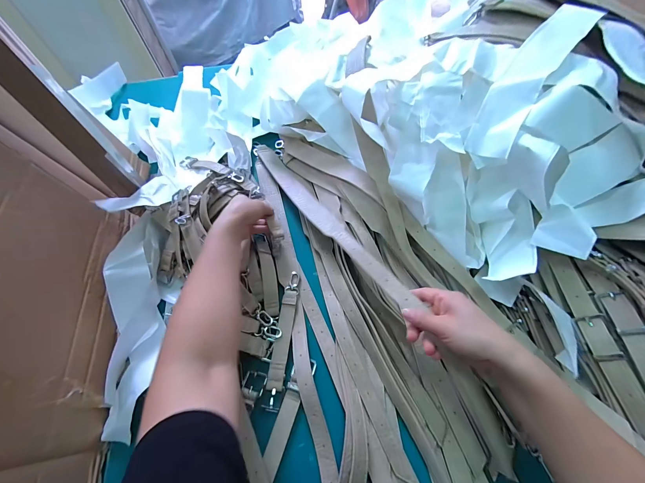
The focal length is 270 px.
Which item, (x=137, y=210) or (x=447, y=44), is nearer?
(x=447, y=44)

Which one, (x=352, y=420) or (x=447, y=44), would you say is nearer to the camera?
(x=352, y=420)

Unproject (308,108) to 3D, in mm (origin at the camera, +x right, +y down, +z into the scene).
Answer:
(-27, -268, 549)

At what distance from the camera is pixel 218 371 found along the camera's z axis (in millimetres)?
274

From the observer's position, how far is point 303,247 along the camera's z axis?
527 mm

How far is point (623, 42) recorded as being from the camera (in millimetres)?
369

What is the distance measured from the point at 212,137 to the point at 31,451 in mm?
614

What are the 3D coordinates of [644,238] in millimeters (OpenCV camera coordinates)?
(379, -3, 321)

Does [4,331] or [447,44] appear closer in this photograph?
[4,331]

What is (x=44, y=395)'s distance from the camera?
34.9 centimetres

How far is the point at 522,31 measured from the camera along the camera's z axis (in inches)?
16.81

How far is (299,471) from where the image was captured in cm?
35.8

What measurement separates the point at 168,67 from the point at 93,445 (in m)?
2.169

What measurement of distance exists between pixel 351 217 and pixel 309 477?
0.392m

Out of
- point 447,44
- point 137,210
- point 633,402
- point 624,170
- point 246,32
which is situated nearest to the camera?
point 633,402

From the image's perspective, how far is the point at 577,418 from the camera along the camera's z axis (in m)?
0.243

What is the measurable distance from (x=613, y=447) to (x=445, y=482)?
17.9 centimetres

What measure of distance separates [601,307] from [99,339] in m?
0.715

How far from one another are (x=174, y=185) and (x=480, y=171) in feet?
1.843

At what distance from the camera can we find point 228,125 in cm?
69.7

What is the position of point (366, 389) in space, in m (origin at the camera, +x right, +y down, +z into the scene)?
(0.061, 0.208, 0.381)

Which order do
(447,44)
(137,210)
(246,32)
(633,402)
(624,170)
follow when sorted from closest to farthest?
(633,402), (624,170), (447,44), (137,210), (246,32)

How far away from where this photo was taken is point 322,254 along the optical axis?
1.660 ft
